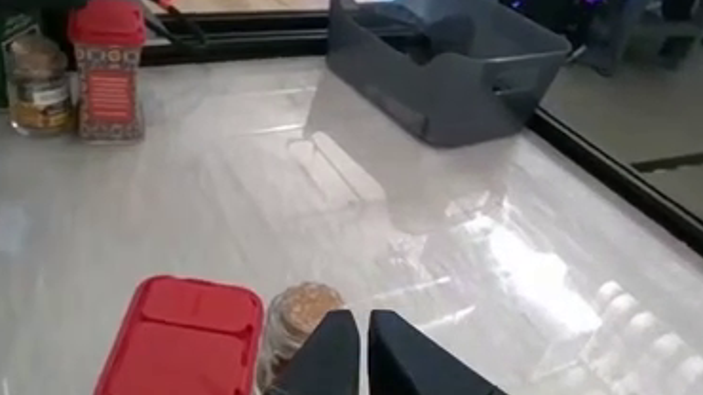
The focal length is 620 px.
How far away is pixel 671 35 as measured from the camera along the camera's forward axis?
3.720 meters

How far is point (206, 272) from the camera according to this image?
0.355 meters

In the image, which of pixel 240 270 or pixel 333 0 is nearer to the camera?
pixel 240 270

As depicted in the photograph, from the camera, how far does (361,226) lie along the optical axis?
421mm

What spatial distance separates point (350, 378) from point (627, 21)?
12.140 feet

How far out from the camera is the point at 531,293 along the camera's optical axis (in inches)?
15.74

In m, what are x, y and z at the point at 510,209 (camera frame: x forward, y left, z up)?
(0.476, -0.119, -0.010)

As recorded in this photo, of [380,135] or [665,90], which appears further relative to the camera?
[665,90]

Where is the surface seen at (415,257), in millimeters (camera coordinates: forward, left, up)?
(407, -41, -40)

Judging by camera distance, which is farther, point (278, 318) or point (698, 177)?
point (698, 177)

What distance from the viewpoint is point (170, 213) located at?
15.41 inches

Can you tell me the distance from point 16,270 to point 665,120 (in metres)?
3.212

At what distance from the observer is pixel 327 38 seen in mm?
634

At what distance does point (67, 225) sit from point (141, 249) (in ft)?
0.161

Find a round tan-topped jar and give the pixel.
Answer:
[301, 335]

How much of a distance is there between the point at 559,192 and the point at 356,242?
19.9cm

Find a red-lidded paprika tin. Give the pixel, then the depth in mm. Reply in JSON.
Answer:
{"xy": [177, 365], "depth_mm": 200}

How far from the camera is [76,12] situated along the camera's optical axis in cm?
39.8

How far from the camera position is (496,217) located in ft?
1.527
